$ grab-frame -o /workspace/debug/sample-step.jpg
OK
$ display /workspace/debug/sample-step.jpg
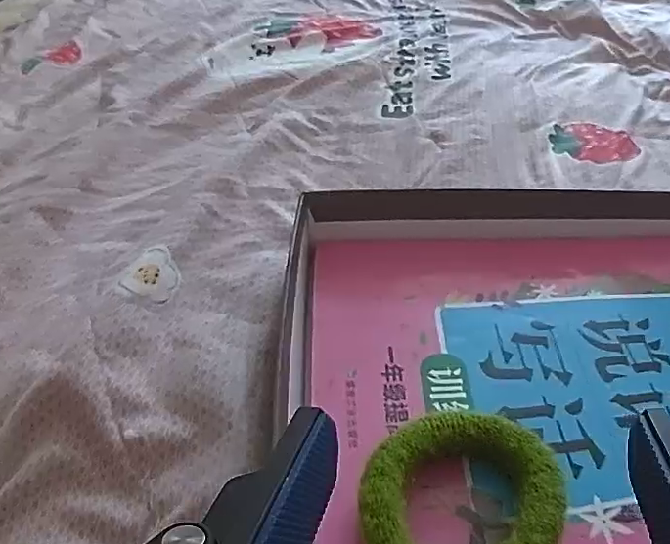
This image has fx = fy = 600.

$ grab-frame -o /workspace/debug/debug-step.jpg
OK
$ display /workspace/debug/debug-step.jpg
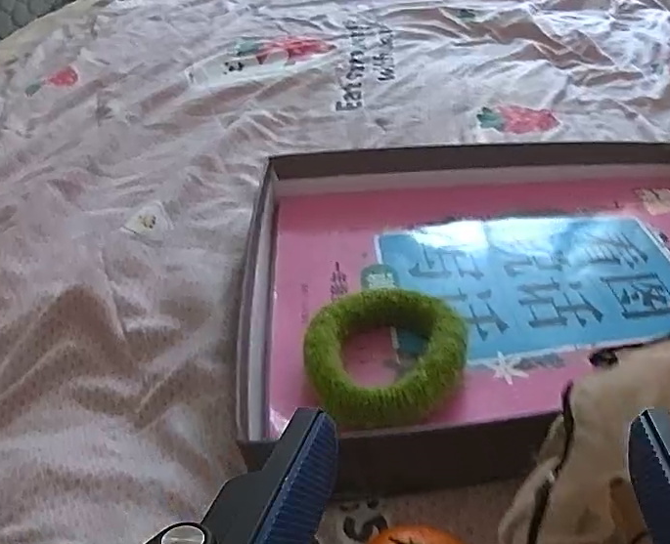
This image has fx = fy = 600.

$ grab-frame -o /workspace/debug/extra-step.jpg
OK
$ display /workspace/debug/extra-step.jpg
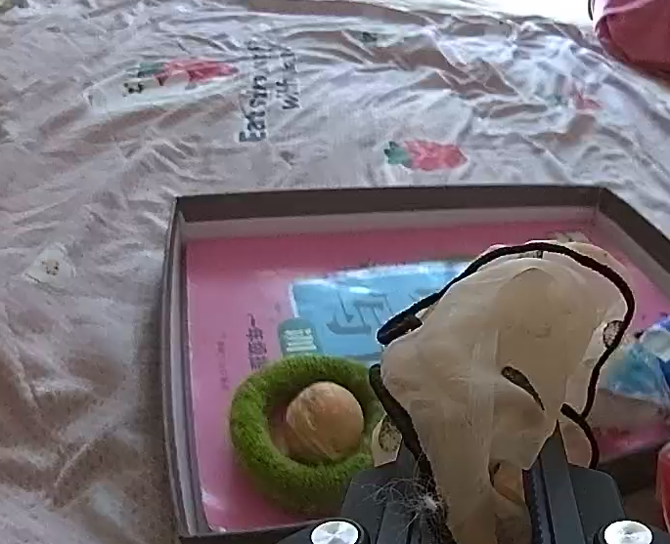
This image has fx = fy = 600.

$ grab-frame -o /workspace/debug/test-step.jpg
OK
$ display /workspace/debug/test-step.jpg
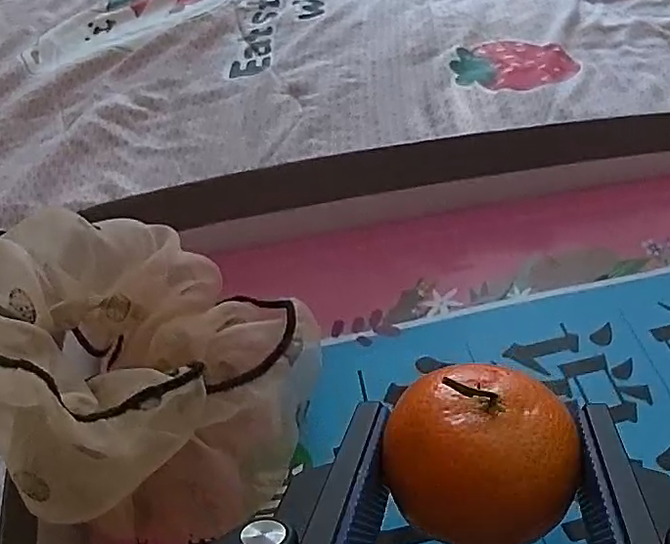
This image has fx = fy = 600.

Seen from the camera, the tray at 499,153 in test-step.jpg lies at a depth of 0.21 m.
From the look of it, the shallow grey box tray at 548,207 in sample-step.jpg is 0.31 m from the camera.
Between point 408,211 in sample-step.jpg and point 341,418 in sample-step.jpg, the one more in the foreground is point 341,418 in sample-step.jpg.
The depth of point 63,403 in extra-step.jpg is 0.25 m.
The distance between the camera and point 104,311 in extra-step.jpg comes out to 0.30 m.
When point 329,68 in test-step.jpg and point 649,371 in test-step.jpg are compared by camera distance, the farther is point 329,68 in test-step.jpg.
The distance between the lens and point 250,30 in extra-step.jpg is 0.72 m.
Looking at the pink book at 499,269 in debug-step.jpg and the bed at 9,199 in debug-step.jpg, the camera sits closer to the pink book.
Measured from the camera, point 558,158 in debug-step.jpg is 0.38 m away.
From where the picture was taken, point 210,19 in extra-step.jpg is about 0.74 m away.
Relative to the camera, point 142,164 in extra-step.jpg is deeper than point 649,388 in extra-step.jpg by 0.22 m.
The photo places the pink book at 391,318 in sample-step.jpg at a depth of 0.27 m.
